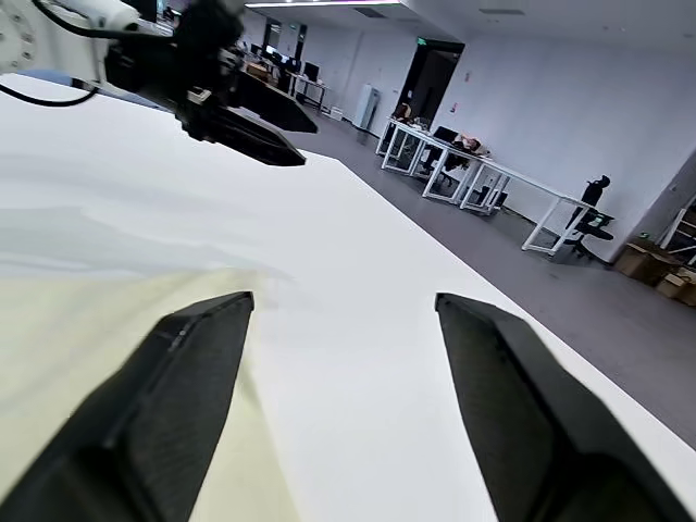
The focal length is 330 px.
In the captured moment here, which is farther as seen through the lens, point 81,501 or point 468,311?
point 468,311

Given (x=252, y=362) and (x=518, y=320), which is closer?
(x=518, y=320)

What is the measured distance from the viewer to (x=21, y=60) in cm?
24.6

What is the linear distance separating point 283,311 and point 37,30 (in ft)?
0.92

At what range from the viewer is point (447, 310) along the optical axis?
94 millimetres

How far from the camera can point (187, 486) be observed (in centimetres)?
6.4

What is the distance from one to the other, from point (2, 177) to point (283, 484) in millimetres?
385

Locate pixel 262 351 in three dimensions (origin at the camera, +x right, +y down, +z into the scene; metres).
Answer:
(-0.061, 0.052, 0.239)

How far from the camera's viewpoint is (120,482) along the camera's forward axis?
48 mm

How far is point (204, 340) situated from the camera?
0.234ft

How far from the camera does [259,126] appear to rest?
0.28 m

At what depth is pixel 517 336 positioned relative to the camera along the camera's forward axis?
2.60 inches

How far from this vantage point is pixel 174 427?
60 mm

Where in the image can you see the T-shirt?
(98,359)

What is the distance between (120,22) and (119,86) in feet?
0.15

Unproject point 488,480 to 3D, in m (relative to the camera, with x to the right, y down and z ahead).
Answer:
(0.030, 0.043, 0.070)

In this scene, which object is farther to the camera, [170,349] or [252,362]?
[252,362]

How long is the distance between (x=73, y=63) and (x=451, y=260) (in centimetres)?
52.4
